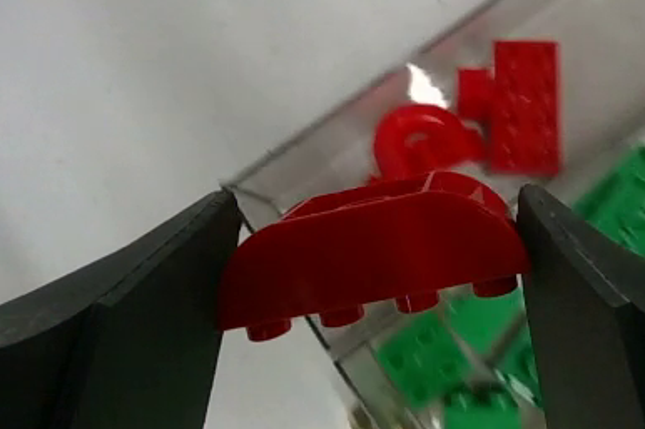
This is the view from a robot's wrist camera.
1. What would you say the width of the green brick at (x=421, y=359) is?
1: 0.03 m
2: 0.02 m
1: 0.03 m
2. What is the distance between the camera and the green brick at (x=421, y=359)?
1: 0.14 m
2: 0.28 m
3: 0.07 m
2: 0.28 m
